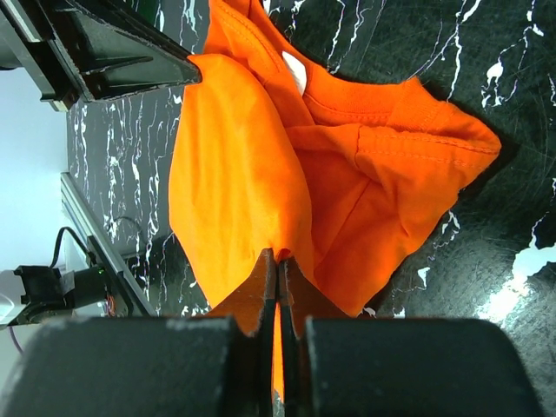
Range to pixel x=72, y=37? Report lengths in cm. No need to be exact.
About 22 cm.
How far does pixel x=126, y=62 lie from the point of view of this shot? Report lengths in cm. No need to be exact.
About 24 cm.
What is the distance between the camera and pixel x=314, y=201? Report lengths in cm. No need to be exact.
About 20 cm.
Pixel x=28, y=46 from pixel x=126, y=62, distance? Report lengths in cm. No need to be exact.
About 6 cm.
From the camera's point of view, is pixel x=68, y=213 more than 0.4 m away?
Yes.
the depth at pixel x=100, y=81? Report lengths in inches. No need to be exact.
About 10 in.
